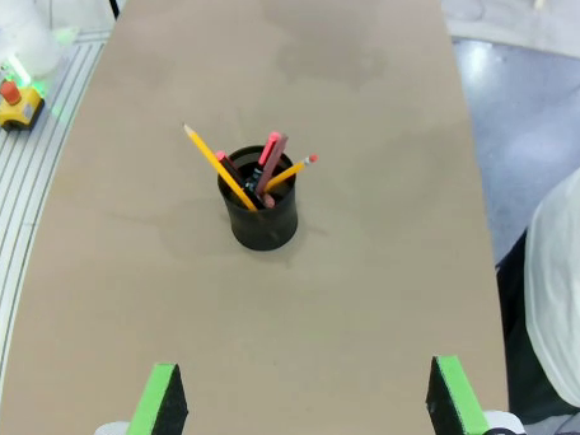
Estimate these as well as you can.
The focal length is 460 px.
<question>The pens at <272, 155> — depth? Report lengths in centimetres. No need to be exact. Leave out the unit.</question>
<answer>47</answer>
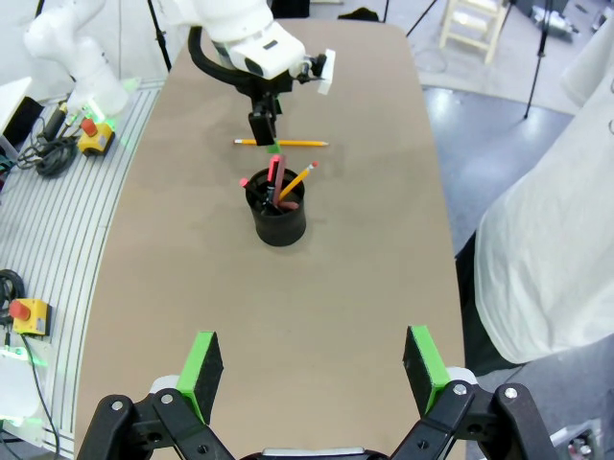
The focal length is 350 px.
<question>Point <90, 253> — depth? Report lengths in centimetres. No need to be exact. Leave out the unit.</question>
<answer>69</answer>
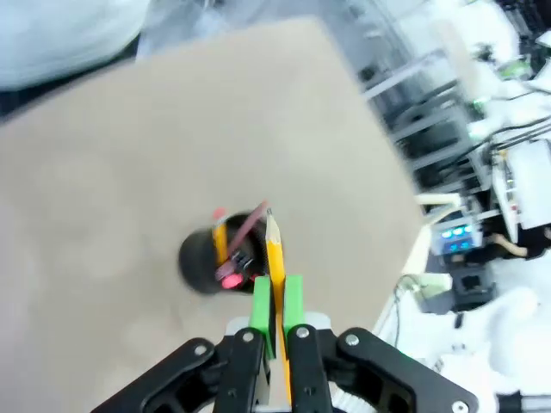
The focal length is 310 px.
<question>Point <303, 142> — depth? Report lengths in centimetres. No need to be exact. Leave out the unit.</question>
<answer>54</answer>
